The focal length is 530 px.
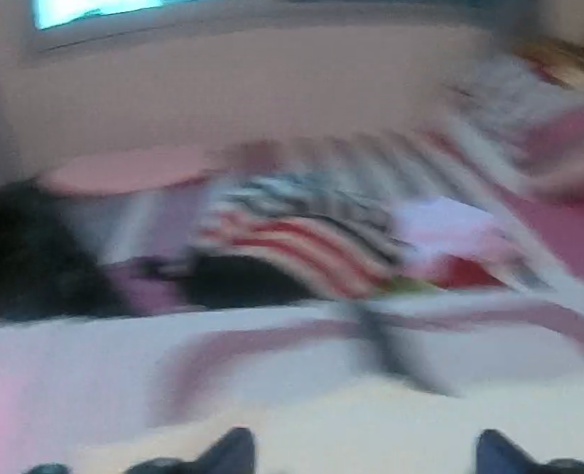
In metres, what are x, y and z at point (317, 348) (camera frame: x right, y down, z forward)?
(0.013, 0.058, 0.273)

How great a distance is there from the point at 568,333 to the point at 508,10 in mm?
1615

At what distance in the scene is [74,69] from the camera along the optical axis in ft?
5.00

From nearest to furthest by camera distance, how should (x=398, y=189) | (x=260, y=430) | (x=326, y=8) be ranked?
(x=260, y=430) → (x=398, y=189) → (x=326, y=8)

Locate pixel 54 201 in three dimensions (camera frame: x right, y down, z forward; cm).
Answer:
(-35.4, -6.2, 72.8)

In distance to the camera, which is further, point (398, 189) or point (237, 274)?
point (398, 189)

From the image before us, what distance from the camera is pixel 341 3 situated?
5.155 ft

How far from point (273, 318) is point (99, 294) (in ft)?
1.48

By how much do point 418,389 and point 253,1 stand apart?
61.10 inches

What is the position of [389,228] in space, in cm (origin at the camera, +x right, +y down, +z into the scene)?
(14.1, -1.3, 75.7)

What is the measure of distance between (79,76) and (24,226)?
1081 mm

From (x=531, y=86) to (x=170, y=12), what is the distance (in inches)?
42.45

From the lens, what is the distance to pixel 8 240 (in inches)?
23.99

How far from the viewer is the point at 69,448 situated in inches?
8.37

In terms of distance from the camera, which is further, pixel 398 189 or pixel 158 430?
pixel 398 189

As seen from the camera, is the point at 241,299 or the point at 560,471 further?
the point at 241,299

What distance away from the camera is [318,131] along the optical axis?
170.8 cm

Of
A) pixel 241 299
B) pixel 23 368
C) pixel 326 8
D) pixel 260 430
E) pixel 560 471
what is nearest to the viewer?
pixel 560 471

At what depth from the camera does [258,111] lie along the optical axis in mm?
1657

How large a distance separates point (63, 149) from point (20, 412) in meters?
1.54

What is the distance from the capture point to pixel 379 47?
162.1 cm

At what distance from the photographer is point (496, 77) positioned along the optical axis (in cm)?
138.1

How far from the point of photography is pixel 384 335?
27.9cm
